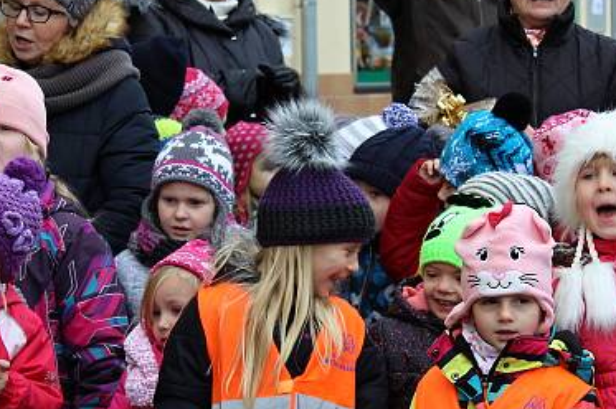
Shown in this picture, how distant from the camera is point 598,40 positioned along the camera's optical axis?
6.48 metres

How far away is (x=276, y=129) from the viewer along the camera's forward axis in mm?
4997

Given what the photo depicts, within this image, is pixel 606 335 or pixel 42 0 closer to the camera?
pixel 606 335

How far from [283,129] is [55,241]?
91cm

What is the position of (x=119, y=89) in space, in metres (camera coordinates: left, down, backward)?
(0.64, -0.39, -6.25)

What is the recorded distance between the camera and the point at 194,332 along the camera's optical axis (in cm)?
478

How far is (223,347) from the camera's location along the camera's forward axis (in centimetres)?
475

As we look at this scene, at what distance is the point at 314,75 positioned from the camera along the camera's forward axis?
15.4 m

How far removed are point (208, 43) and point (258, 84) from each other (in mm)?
346

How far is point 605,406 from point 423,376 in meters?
0.48

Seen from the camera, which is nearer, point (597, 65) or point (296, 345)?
point (296, 345)

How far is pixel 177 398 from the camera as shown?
4.73 m

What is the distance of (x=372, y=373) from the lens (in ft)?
15.8

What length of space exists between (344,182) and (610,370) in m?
0.86

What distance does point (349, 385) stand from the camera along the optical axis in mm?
4753

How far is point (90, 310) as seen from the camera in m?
5.49

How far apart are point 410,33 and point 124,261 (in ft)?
9.37

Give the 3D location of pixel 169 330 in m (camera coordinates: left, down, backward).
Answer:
(0.39, 0.36, -5.23)

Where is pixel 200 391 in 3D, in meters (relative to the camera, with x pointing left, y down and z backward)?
(0.28, 0.48, -4.75)

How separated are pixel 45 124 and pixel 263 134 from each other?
1004 millimetres

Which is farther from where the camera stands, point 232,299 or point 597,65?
point 597,65
